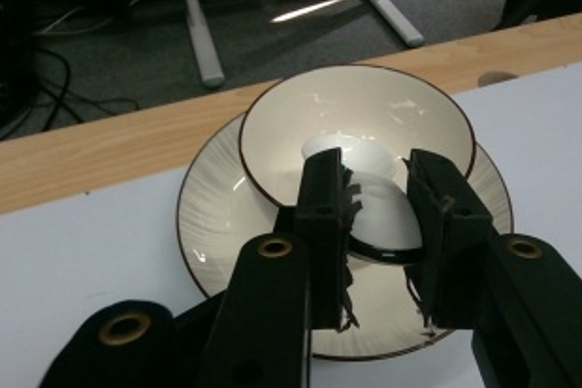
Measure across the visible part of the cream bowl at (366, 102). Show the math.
Real span ≈ 11.4 cm
Edge pixels: (239, 146), (462, 112)
Span in the image = √((462 - 239)² + (146 - 112)²) = 226 px
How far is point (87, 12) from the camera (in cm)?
164.4
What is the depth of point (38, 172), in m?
0.296
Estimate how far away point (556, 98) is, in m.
0.334
